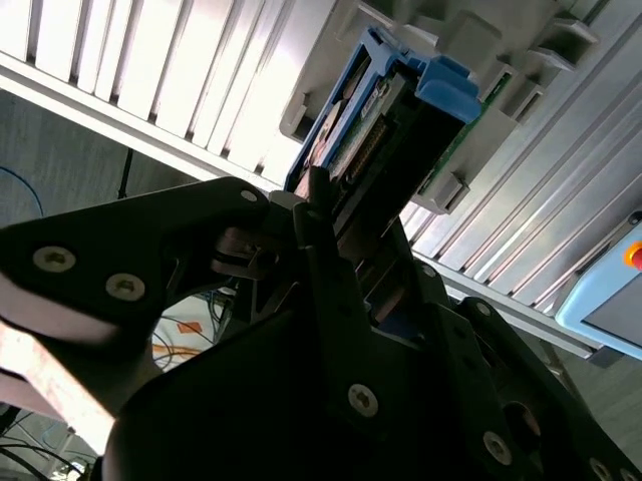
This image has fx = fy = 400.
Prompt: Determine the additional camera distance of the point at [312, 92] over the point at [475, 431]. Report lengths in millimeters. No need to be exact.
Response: 309

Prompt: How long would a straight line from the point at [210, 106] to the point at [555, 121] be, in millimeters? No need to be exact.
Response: 347

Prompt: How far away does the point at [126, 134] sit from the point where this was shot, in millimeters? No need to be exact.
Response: 413

